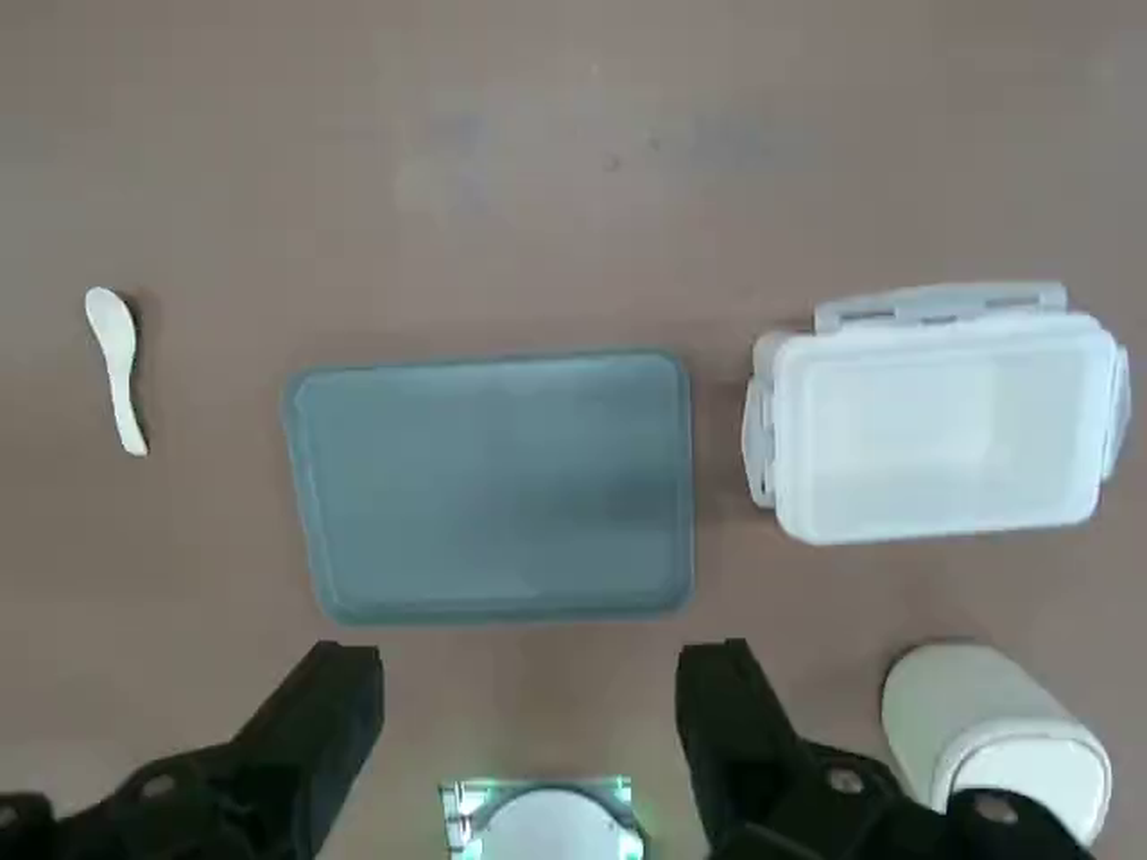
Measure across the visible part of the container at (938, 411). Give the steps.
Real size ≈ 18.0 cm
Edges: (925, 287), (945, 533)
Size in pixels = √((945 - 925)² + (533 - 287)²) = 247 px
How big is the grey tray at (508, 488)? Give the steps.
Real size ≈ 35.6 cm
Edges: (298, 501), (692, 480)
Size in pixels = √((692 - 298)² + (501 - 480)²) = 395 px
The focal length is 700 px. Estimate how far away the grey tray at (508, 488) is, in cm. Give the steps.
Distance from the camera = focal length × real size / size in pixels = 700 × 35.6 / 395 = 63.1 cm
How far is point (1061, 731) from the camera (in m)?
0.53
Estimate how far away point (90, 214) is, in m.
0.57
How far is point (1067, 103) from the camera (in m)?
0.53
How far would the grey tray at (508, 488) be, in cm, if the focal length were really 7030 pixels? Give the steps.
Distance from the camera = focal length × real size / size in pixels = 7030 × 35.6 / 395 = 633.6 cm
